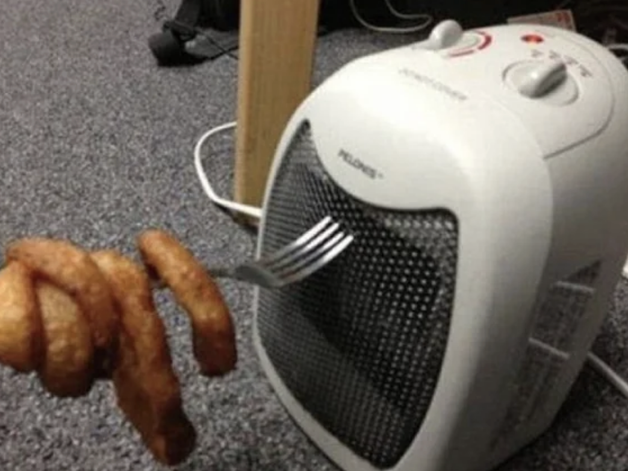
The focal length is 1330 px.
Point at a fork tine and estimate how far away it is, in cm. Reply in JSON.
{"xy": [296, 243], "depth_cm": 58.3}
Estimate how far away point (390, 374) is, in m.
0.58
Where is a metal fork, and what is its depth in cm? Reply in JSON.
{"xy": [292, 258], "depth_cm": 57.4}
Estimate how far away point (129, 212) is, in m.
0.81
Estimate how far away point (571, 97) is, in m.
0.56
